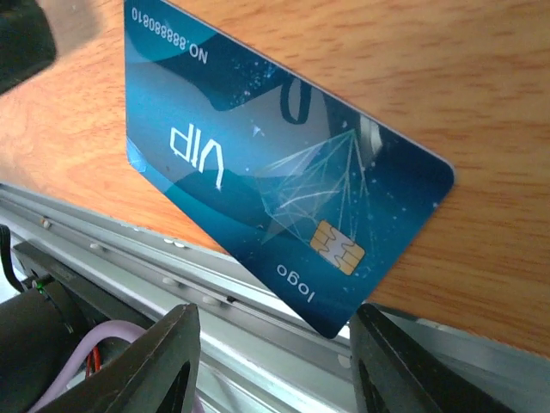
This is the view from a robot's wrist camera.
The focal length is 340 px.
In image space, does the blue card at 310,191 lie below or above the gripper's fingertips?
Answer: above
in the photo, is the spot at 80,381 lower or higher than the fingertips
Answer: lower
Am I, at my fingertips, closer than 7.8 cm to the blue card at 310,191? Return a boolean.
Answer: true
